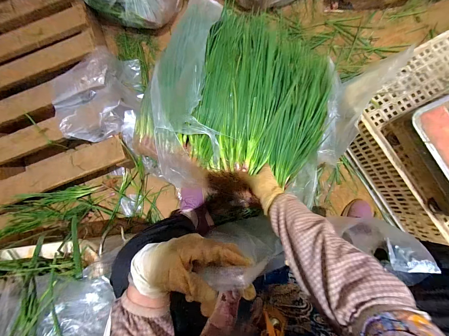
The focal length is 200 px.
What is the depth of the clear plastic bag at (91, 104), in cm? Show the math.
Edge pixels: (99, 47), (99, 142)
Physical span ≈ 36.2 cm
Apparent span = 142 - 47 = 95 px
Distance = focal length * physical span / apparent span = 200 * 36.2 / 95 = 76.2 cm
